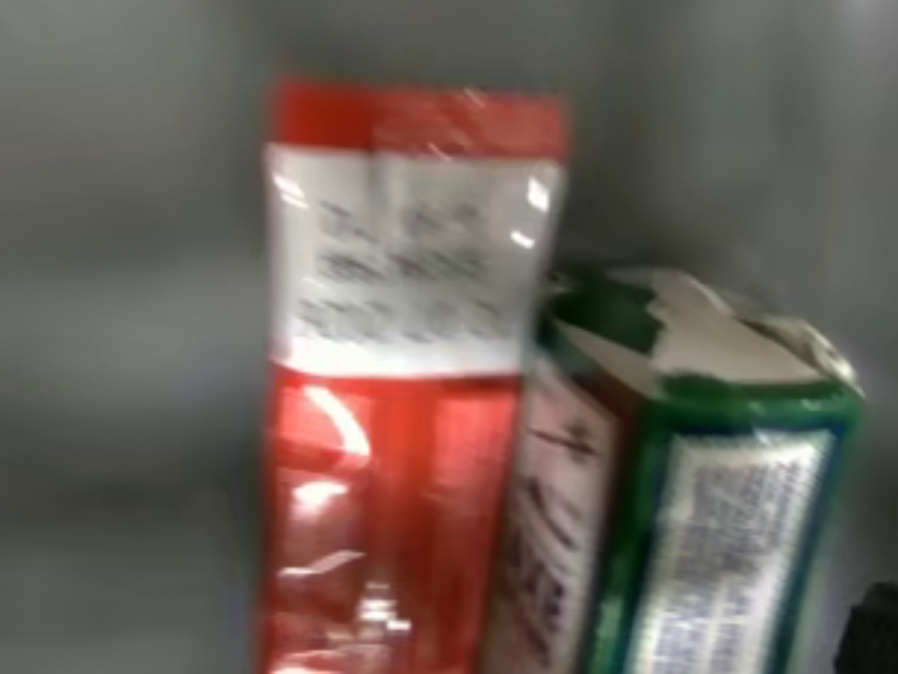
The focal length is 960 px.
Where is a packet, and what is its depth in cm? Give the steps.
Position in the image: (417, 172)
Edges: (271, 452), (507, 468)
Apparent size = sqrt((507 - 271)^2 + (468 - 452)^2) = 237 px
Actual size ≈ 2.9 cm
Distance from the camera = focal length * actual size / apparent size = 960 * 2.9 / 237 = 11.7 cm
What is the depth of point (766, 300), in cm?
12.5
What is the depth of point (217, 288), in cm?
11.4
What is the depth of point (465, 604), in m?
0.123
